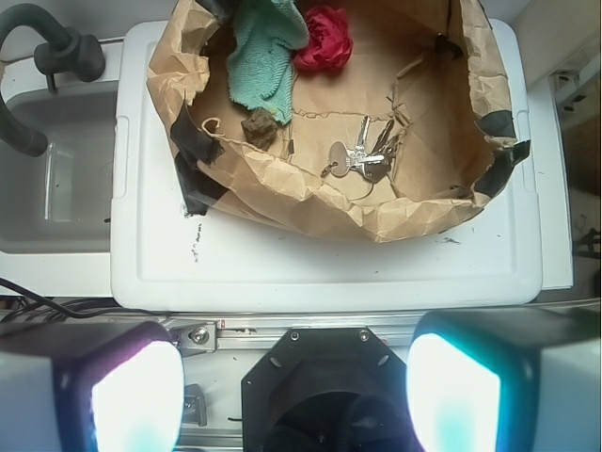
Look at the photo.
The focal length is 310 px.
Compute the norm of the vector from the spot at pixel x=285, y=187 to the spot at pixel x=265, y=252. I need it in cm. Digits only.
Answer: 11.5
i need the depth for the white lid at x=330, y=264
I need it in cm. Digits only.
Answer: 28.3
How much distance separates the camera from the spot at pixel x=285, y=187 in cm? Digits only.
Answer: 18.2
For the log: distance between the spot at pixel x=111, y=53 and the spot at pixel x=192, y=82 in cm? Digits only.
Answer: 18.3
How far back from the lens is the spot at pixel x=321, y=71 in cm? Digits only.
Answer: 30.2
